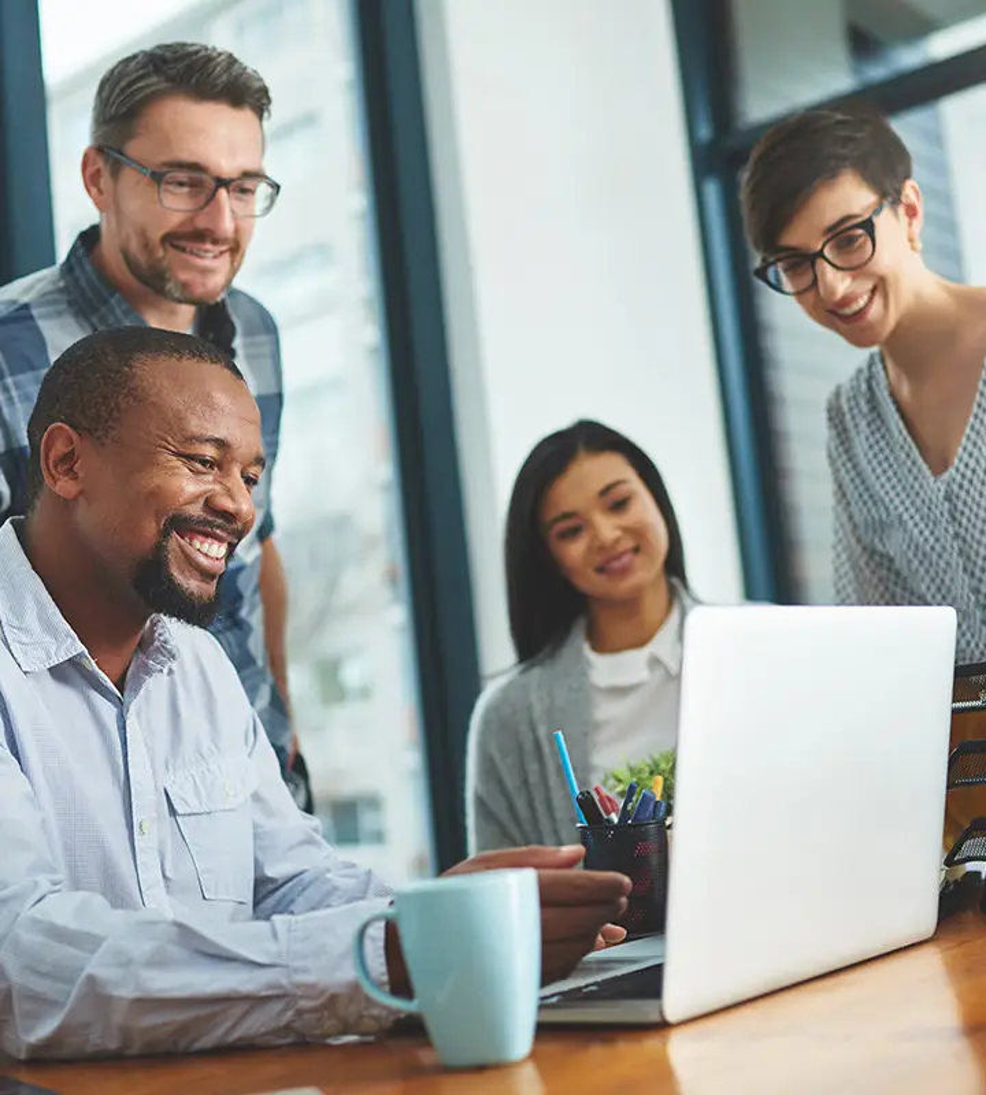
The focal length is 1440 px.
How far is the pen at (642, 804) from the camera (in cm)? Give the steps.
Edge pixels: (649, 788), (636, 822)
Actual size across the line of sight ≈ 3.3 cm
Size in pixels = sqrt((649 - 636)^2 + (822 - 788)^2) = 36 px
Distance = focal length * actual size / size in pixels = 1440 * 3.3 / 36 = 132.0 cm
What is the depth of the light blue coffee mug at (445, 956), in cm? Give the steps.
Edge pixels: (453, 876), (452, 1068)
Actual size across the line of sight ≈ 11.6 cm
Size in pixels = sqrt((453 - 452)^2 + (1068 - 876)^2) = 192 px
Distance = focal length * actual size / size in pixels = 1440 * 11.6 / 192 = 87.0 cm
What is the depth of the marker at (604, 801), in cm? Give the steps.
Edge pixels: (594, 785), (617, 820)
Actual size across the line of sight ≈ 4.1 cm
Size in pixels = sqrt((617 - 594)^2 + (820 - 785)^2) = 42 px
Distance = focal length * actual size / size in pixels = 1440 * 4.1 / 42 = 140.6 cm
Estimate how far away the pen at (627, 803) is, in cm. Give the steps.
Edge pixels: (635, 782), (621, 824)
Actual size across the line of sight ≈ 4.1 cm
Size in pixels = sqrt((635 - 621)^2 + (824 - 782)^2) = 44 px
Distance = focal length * actual size / size in pixels = 1440 * 4.1 / 44 = 134.2 cm
